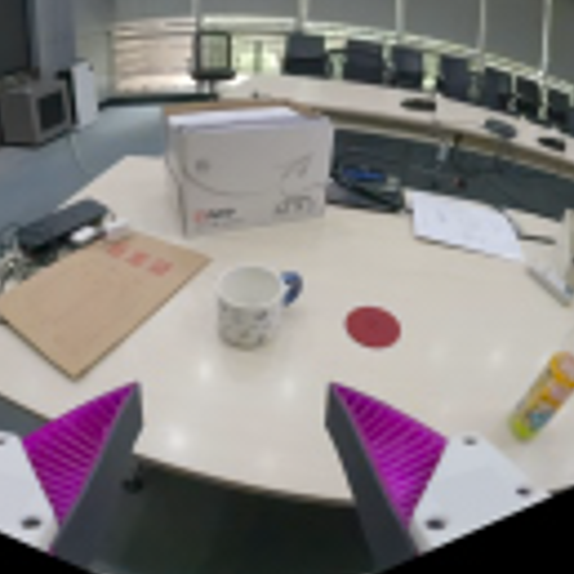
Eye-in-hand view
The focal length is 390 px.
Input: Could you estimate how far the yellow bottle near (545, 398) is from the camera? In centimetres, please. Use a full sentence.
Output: Along the camera's viewing axis, the yellow bottle near (545, 398) is 39.6 cm out.
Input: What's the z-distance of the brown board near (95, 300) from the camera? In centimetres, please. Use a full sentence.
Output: The brown board near (95, 300) is at a depth of 58.1 cm.
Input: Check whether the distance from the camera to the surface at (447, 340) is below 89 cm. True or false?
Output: True.
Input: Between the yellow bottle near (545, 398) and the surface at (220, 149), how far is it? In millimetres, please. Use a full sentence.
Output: Measured point to point, the surface at (220, 149) and the yellow bottle near (545, 398) are 658 mm apart.
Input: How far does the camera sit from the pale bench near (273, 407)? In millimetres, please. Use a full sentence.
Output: The camera is separated from the pale bench near (273, 407) by 478 mm.
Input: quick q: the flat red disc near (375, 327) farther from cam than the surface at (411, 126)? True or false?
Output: False.
